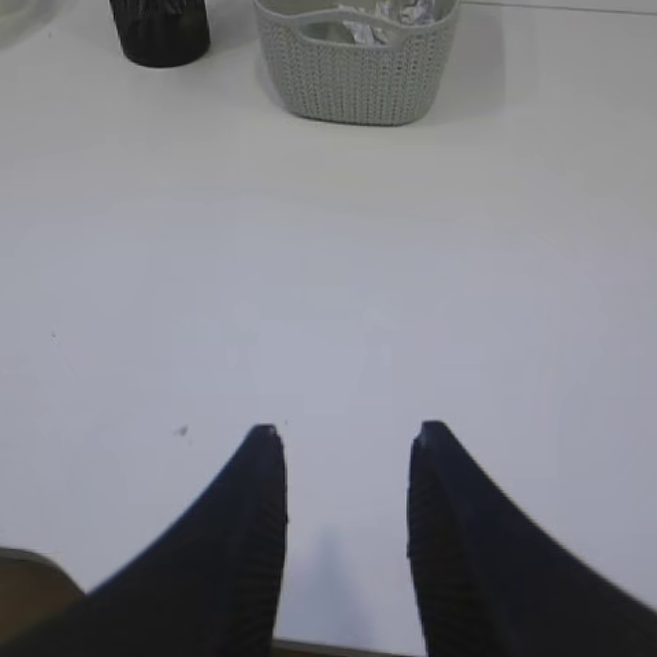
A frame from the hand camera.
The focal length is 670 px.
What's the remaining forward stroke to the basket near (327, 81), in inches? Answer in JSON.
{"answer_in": 16.9}
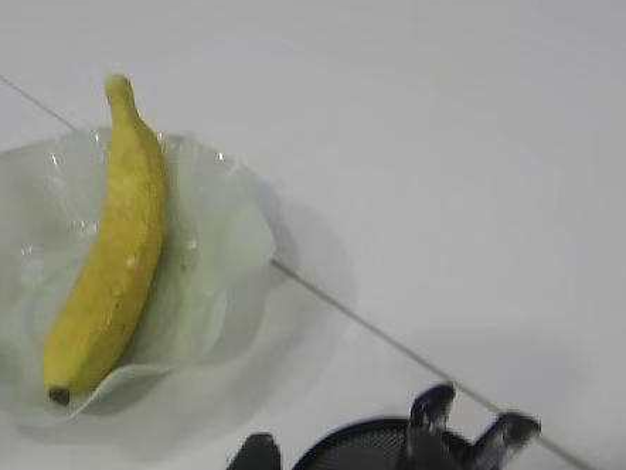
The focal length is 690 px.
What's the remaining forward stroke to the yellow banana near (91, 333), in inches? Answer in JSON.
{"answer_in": 9.2}
